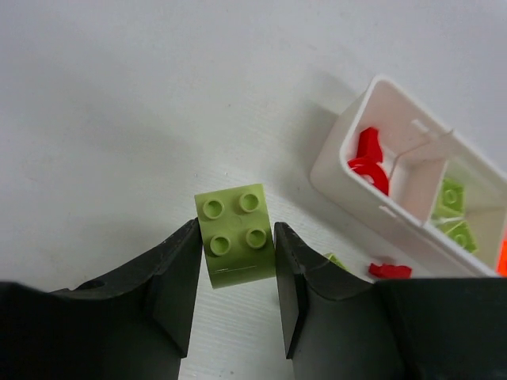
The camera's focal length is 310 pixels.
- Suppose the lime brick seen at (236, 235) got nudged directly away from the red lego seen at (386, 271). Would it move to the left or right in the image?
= left
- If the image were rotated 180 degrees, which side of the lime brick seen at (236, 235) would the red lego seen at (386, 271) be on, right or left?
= left
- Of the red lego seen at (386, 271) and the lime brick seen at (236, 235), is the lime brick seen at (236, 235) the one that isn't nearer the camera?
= no
